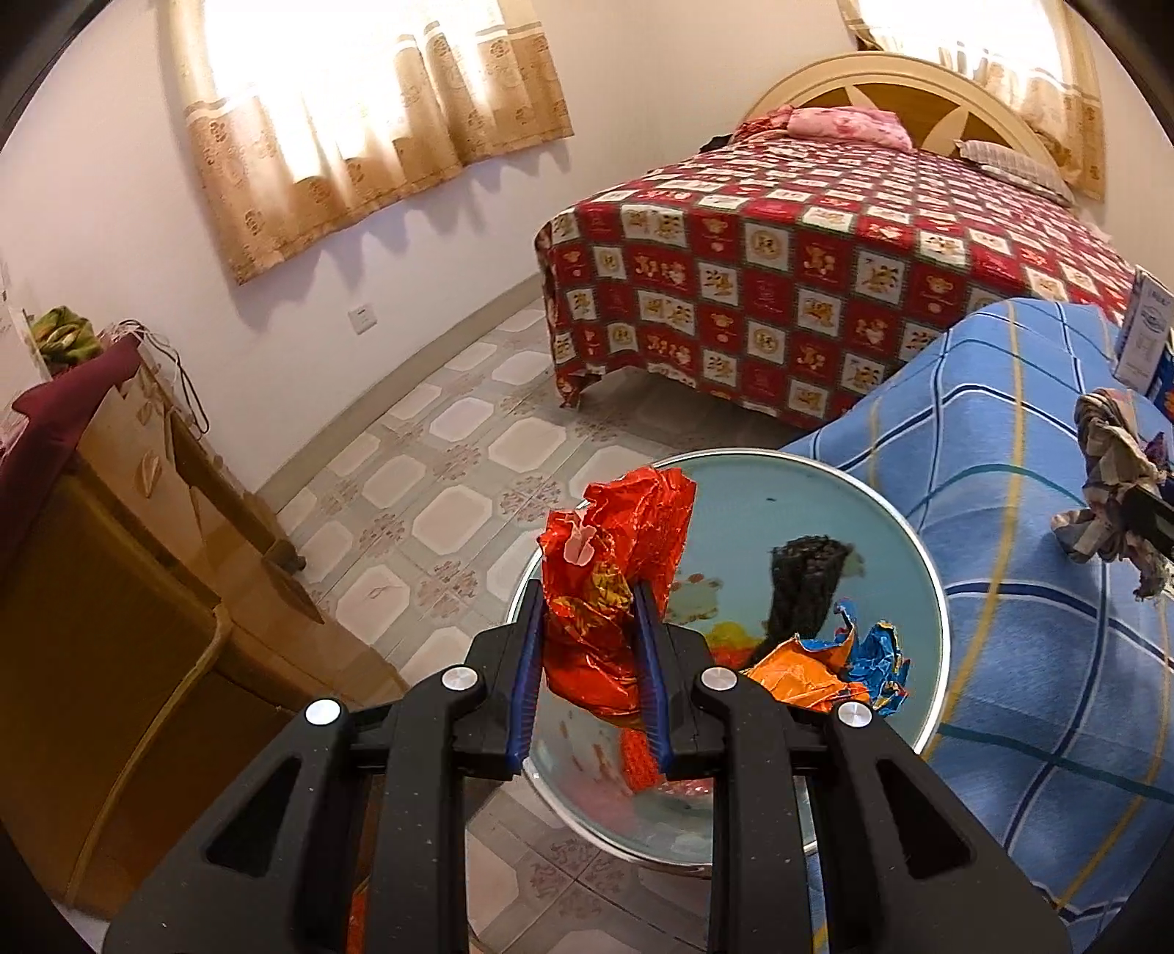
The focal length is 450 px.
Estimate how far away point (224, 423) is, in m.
1.056
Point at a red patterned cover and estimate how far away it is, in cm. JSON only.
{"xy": [776, 276], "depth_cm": 66.1}
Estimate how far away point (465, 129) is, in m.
1.169
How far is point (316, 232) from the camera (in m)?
1.026
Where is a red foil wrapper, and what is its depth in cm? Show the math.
Location: (629, 531)
Opposite edges: (571, 702), (628, 474)
Apparent span = √((628 - 571)² + (702 - 474)²) = 235 px
Physical span ≈ 5.6 cm
Distance from the camera = focal length · physical span / apparent span = 450 · 5.6 / 235 = 10.7 cm
